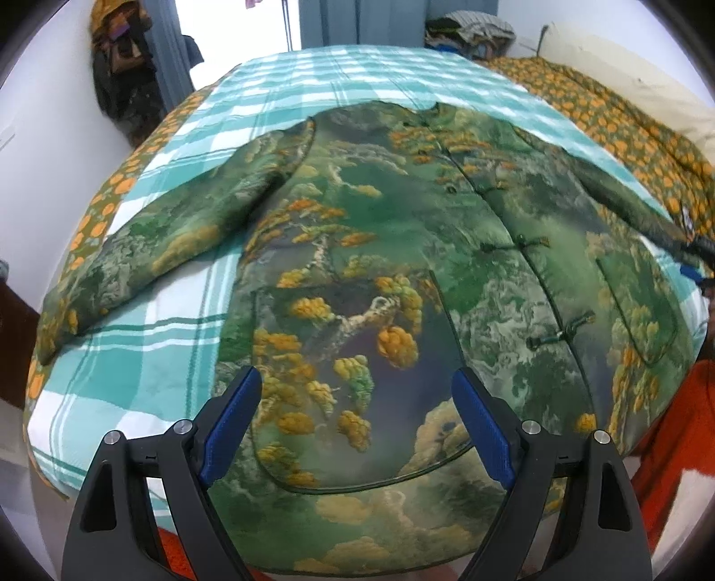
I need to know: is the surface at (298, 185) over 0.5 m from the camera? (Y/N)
N

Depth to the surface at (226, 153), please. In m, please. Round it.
Looks like 0.40 m.

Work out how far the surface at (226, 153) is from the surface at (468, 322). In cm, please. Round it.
Just about 46 cm.

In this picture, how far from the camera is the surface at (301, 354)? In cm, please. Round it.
It's about 18 cm away.

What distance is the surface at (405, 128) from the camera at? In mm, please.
Depth: 375 mm.

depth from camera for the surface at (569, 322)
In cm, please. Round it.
Maybe 17 cm.

